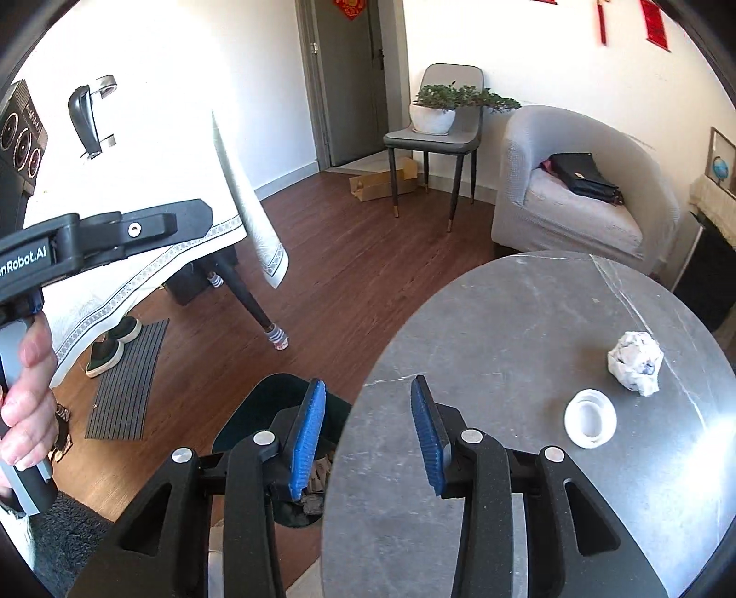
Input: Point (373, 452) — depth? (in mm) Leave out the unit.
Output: 147
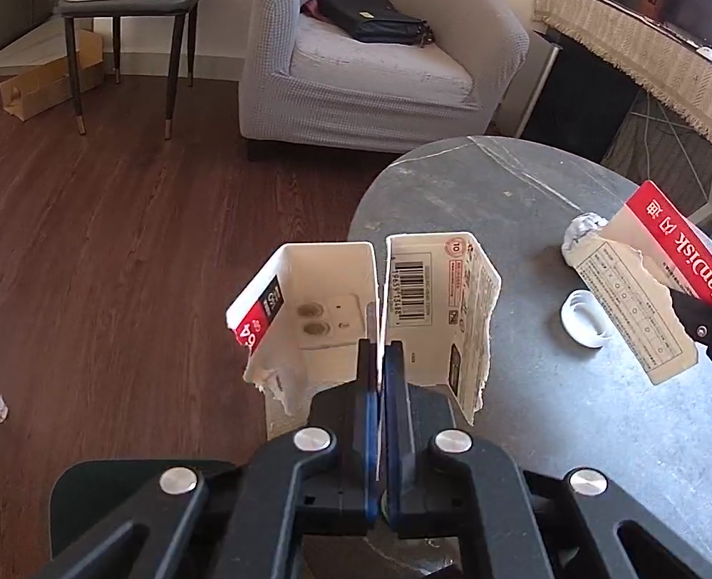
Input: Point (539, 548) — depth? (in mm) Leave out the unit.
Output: 54
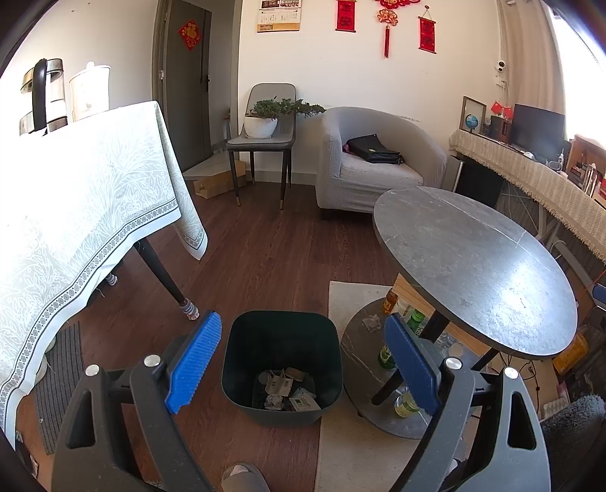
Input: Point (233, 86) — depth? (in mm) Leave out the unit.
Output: 1422
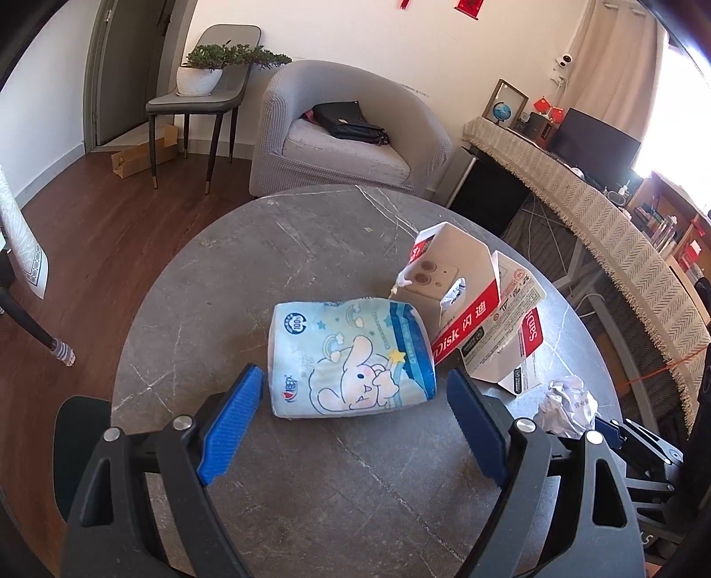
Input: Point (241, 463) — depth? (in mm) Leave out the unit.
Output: 94
